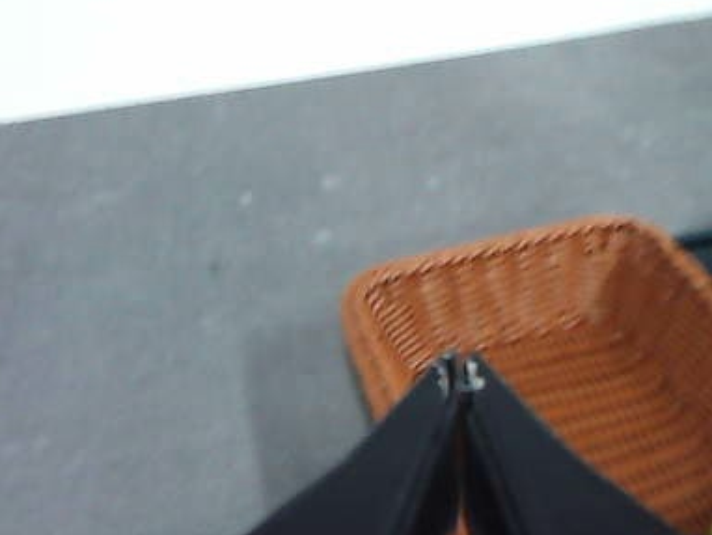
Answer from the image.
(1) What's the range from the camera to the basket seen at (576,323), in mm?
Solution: About 497 mm.
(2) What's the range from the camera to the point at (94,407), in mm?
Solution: About 496 mm.
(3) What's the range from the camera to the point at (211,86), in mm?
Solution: About 792 mm.
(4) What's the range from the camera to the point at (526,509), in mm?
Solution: About 84 mm.
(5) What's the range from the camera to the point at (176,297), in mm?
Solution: About 565 mm.
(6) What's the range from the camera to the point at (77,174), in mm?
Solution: About 701 mm.
